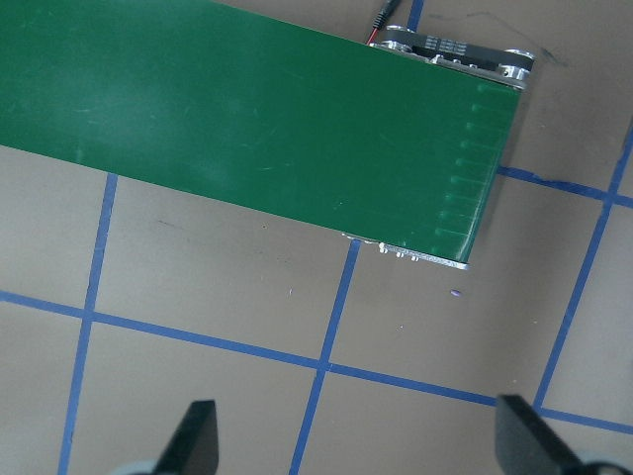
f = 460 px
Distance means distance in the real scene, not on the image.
The distance separating the spot at pixel (381, 332) and the spot at pixel (557, 73) is roughly 0.31 metres.
The distance separating the spot at pixel (220, 346) and the spot at pixel (291, 331) is roughly 0.08 metres.
The distance separating the spot at pixel (41, 159) and the spot at pixel (286, 75) is roughly 0.26 metres.
The depth at the spot at pixel (557, 73) is 0.44 metres.
